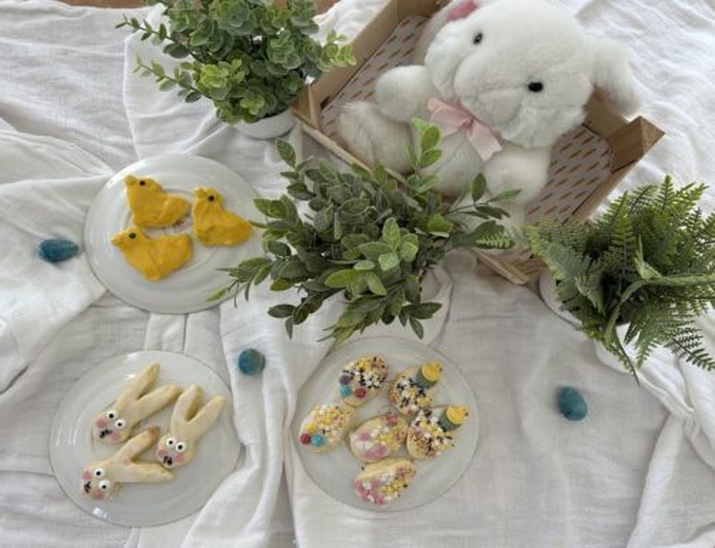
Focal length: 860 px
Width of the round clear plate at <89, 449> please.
Maybe 19.9cm.
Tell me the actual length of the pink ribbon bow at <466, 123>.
It measures roughly 8.7cm.
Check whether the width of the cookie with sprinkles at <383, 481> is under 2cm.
no
